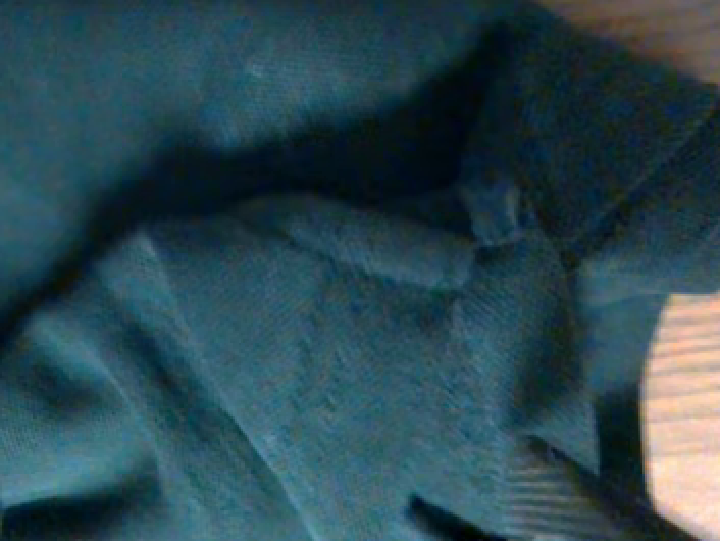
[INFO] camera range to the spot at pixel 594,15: 11.3 cm
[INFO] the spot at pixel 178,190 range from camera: 11.9 cm
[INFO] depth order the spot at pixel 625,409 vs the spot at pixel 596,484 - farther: The spot at pixel 625,409
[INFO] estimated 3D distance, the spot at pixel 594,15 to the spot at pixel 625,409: 9.0 cm
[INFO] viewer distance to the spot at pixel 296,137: 11.5 cm
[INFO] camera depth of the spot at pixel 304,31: 10.5 cm
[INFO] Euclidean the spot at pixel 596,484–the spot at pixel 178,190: 8.1 cm
